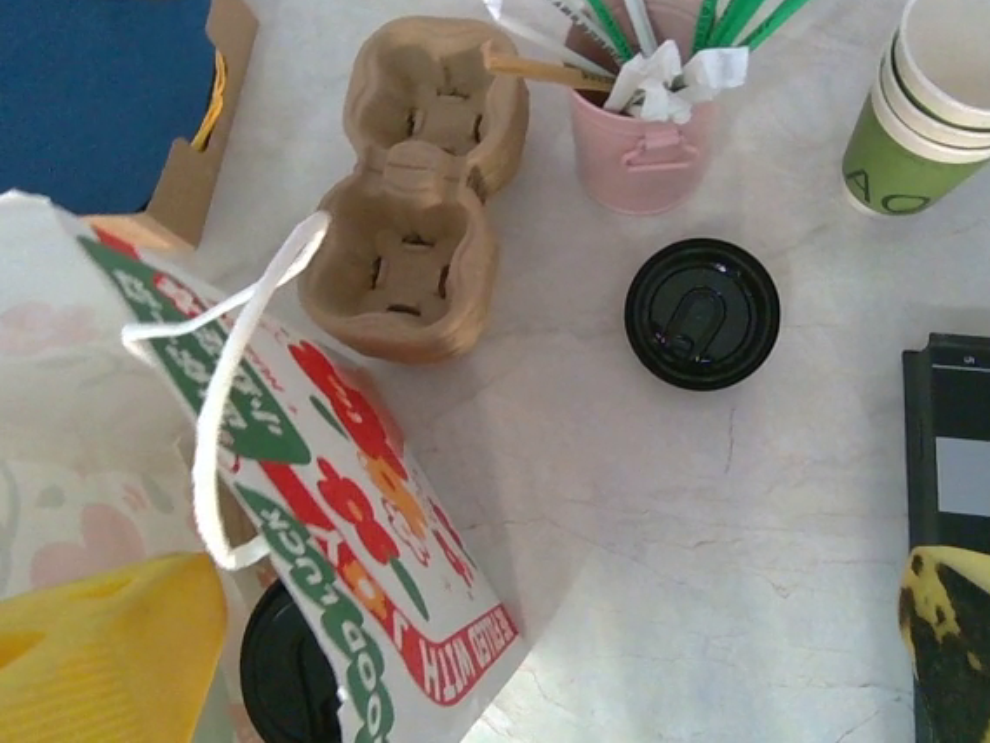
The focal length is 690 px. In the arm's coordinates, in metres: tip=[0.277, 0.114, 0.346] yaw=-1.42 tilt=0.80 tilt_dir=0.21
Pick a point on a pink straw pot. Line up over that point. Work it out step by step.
Pink straw pot: pixel (639, 167)
Where the gripper would land: (597, 573)
Gap right in the picture ≈ 0.034 m
Gap up in the picture ≈ 0.228 m
Picture right, in the arm's axes = (cos(yaw), sin(yaw)) = (cos(-1.42), sin(-1.42)) = (0.150, -0.989)
Picture up, in the arm's axes = (-sin(yaw), cos(yaw)) = (0.989, 0.150)
Move = gap right × picture right + gap up × picture up = 0.034 × (0.150, -0.989) + 0.228 × (0.989, 0.150) = (0.231, 0.001) m
New position = tip + move = (0.277, 0.114) + (0.231, 0.001) = (0.508, 0.115) m
Distance to move = √(0.231² + 0.001²) = 0.231 m
Already lined up (within 0.02 m)? 0.231 ≥ 0.02, so no
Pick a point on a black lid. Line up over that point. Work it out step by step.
Black lid: pixel (702, 300)
Where the gripper would land: (597, 573)
Gap right in the picture ≈ 0.069 m
Gap up in the picture ≈ 0.157 m
Picture right, in the arm's axes = (cos(yaw), sin(yaw)) = (cos(-1.42), sin(-1.42)) = (0.150, -0.989)
Picture up, in the arm's axes = (-sin(yaw), cos(yaw)) = (0.989, 0.150)
Move = gap right × picture right + gap up × picture up = 0.069 × (0.150, -0.989) + 0.157 × (0.989, 0.150) = (0.166, -0.045) m
New position = tip + move = (0.277, 0.114) + (0.166, -0.045) = (0.443, 0.069) m
Distance to move = √(0.166² + (-0.045)²) = 0.172 m
Already lined up (within 0.02 m)? 0.172 ≥ 0.02, so no
